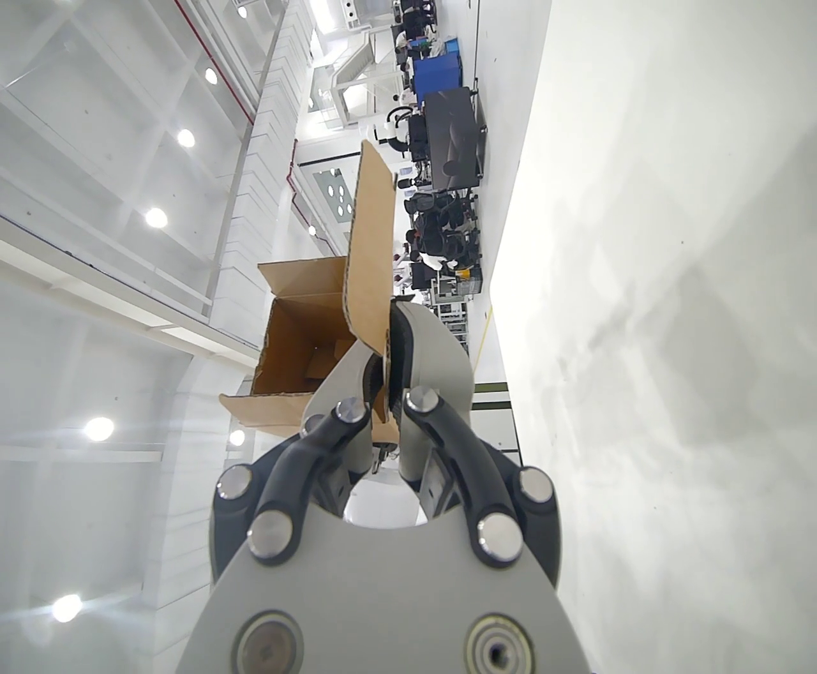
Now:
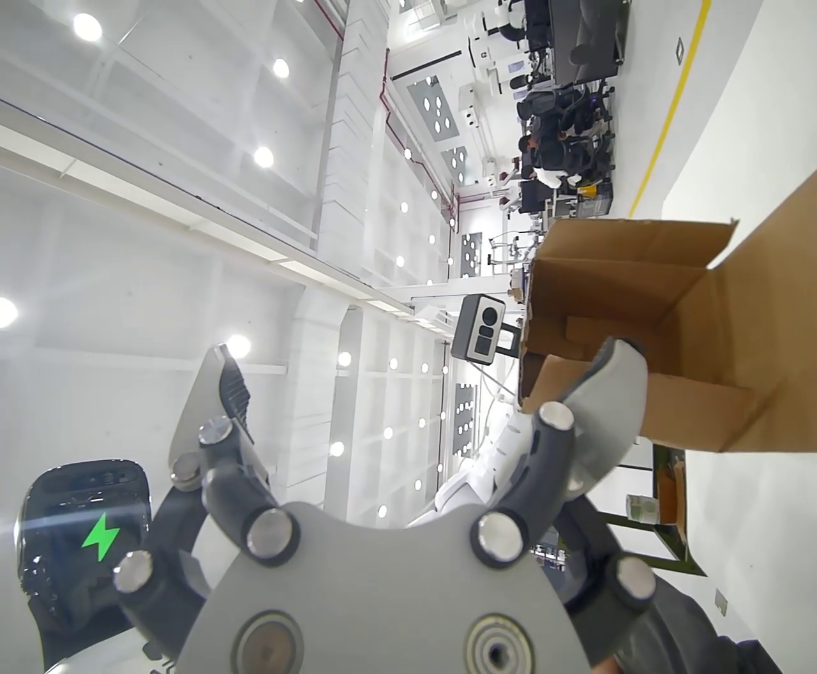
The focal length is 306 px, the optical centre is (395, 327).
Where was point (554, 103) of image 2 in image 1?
[433, 203]
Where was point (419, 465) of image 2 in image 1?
hidden
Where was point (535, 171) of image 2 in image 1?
[421, 255]
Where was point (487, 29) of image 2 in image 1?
[378, 139]
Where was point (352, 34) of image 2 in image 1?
[262, 121]
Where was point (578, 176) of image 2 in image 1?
[455, 261]
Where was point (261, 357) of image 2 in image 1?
[128, 442]
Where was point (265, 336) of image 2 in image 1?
[135, 416]
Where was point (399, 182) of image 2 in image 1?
[304, 255]
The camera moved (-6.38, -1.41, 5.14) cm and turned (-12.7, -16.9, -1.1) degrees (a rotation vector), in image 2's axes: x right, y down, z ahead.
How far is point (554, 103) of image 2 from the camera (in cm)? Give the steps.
In image 1: (433, 203)
Lens distortion: too large to triangulate
Depth ≈ 264.4 cm
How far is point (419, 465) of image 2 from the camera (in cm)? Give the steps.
In image 1: hidden, so can't triangulate
Depth ≈ 605.3 cm
